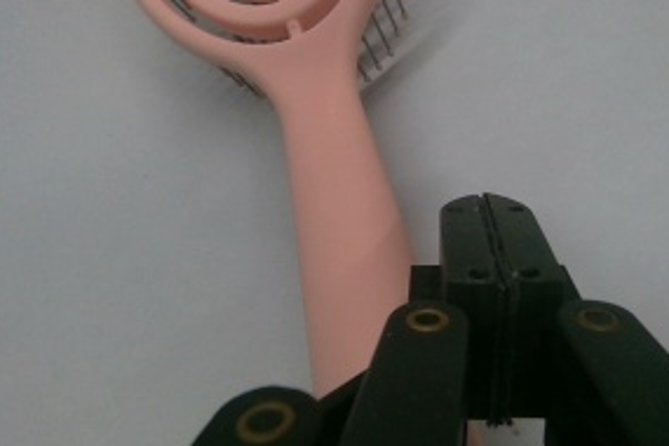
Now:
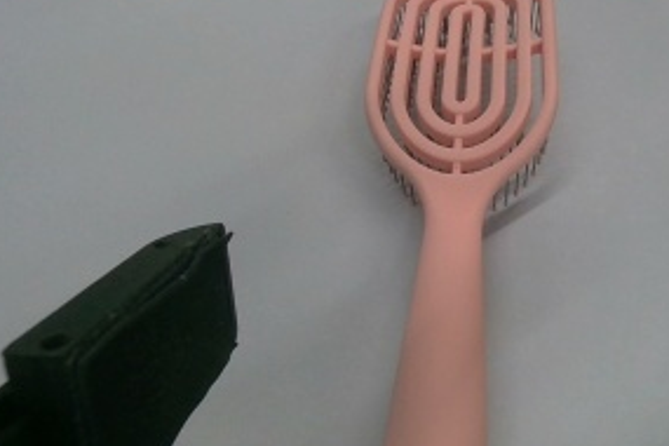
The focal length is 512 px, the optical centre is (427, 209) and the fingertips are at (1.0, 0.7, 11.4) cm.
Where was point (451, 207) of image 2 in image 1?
[304, 80]
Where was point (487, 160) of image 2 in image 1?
out of view
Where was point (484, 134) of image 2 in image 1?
out of view
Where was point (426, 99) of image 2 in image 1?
out of view
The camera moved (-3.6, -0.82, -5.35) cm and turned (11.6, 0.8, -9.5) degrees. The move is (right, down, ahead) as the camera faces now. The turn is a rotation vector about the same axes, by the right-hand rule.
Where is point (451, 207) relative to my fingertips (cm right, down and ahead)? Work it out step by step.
Same point in image 1: (304, 80)
Lens distortion: small
Corrected for the turn = (304, 80) rotated by (-11.6, -0.8, 9.5) degrees = (315, 167)
Shift in x = 315 - 451 = -136 px
Pixels from centre = 315 - 427 = -112 px
Depth = (focal length * move right - pixels from centre * move ahead) / shift = (512 * (-3.6) - (-112) * (-5.35)) / (-136) = (-1843.2 - 599.2) / (-136) = -2442.4 / (-136) = 18.0 cm
Right of the camera = (x - centre x) * depth / focal length = (451 - 427) * 18.0 / 512 = 0.8 cm
Down from the camera = (y - centre y) * depth / focal length = (207 - 209) * 18.0 / 512 = -0.1 cm
Offset = (right, down, depth) - fingertips = (0.8, -0.1, 18.0) - (1.0, 0.7, 11.4) = (-0.2, -0.8, 6.6) cm
Would closing now pinch that exact spot? no
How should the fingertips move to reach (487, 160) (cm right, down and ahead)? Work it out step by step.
Same point in image 1: out of view, so can't triangulate
Estimated depth: about 18.5 cm
Right of the camera = (x - centre x) * depth / focal length = (487 - 427) * 18.5 / 512 = 2.2 cm
Down from the camera = (y - centre y) * depth / focal length = (160 - 209) * 18.5 / 512 = -1.8 cm
Offset = (right, down, depth) - fingertips = (2.2, -1.8, 18.5) - (1.0, 0.7, 11.4) = (1.2, -2.5, 7.1) cm
Would closing now pinch that exact spot? no
